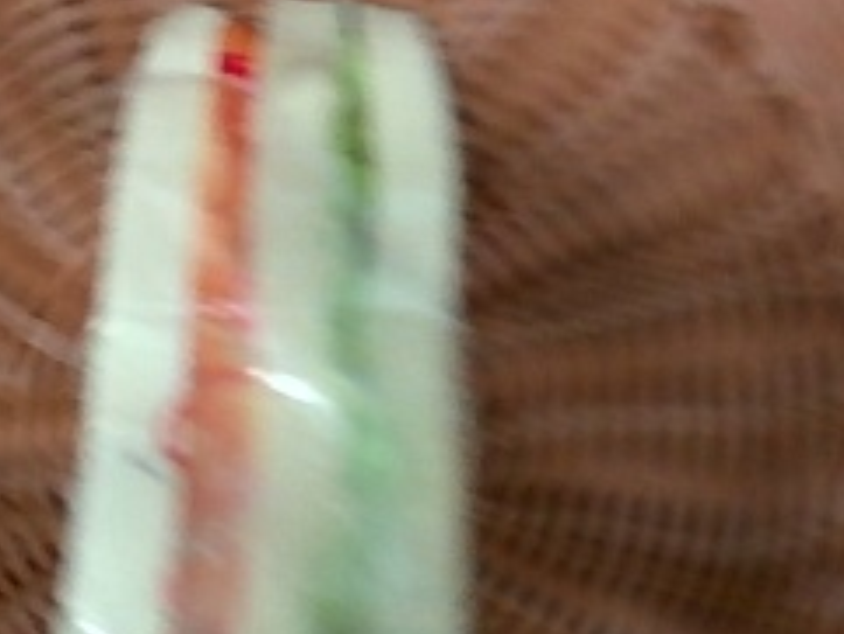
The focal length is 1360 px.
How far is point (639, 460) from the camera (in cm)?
24.4
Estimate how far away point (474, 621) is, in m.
0.26
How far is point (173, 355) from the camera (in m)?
0.18
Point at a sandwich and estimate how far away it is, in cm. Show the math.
Pixel: (264, 618)
Edge pixels: (71, 516), (467, 566)
Span in pixels = sqrt((467 - 71)**2 + (566 - 516)**2) = 399 px
Real span ~ 5.0 cm
Distance = focal length * real span / span in pixels = 1360 * 5.0 / 399 = 17.0 cm
